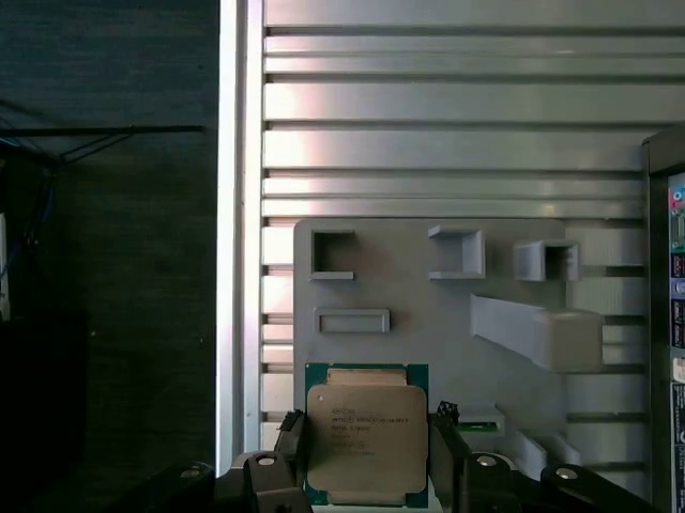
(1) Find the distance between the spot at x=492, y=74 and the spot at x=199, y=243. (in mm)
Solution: 993mm.
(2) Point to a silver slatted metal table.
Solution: x=429, y=95
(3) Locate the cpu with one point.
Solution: x=368, y=429
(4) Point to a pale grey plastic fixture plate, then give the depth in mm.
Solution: x=429, y=278, 327mm
